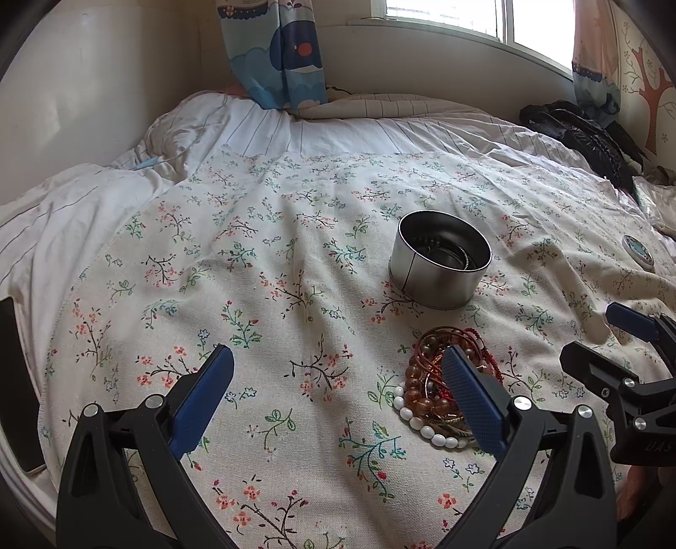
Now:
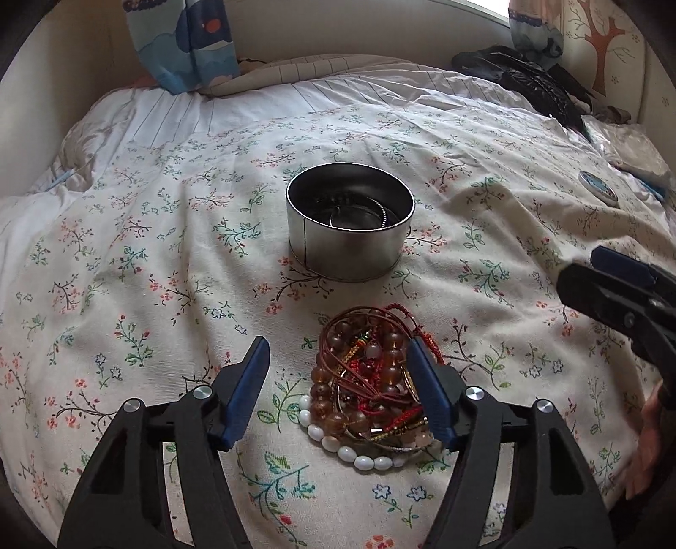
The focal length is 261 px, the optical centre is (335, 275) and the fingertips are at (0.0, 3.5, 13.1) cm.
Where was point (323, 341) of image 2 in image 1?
[417, 348]
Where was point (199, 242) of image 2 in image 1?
[312, 254]
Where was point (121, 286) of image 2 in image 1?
[228, 276]
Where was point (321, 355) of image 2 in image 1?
[415, 357]
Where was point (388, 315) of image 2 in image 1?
[466, 335]
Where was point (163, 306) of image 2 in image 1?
[274, 301]
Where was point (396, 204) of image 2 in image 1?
[475, 253]
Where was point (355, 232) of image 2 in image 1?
[449, 270]
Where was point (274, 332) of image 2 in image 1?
[376, 337]
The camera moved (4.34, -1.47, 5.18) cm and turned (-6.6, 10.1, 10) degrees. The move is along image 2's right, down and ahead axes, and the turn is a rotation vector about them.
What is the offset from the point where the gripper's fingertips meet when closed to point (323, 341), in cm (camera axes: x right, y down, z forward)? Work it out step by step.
Match in image 1: (417, 348)
Lens distortion: too large to triangulate
Depth: about 15.3 cm
Right of the camera = (x - centre x) * depth / focal length = (323 - 335) * 15.3 / 261 = -0.7 cm
Down from the camera = (y - centre y) * depth / focal length = (341 - 275) * 15.3 / 261 = 3.9 cm
From the fingertips = (right, down, depth) - fingertips = (-0.7, 3.9, 15.3) - (0.0, 3.5, 13.1) = (-0.7, 0.4, 2.2) cm
Would closing now pinch that exact spot? no
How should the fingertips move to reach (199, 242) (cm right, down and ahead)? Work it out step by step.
Match in image 1: (312, 254)
Lens distortion: too large to triangulate
Depth: about 20.8 cm
Right of the camera: about -12.1 cm
Down from the camera: about -2.9 cm
From the fingertips = (right, down, depth) - fingertips = (-12.1, -2.9, 20.8) - (0.0, 3.5, 13.1) = (-12.1, -6.4, 7.7) cm
Would closing now pinch that exact spot? no
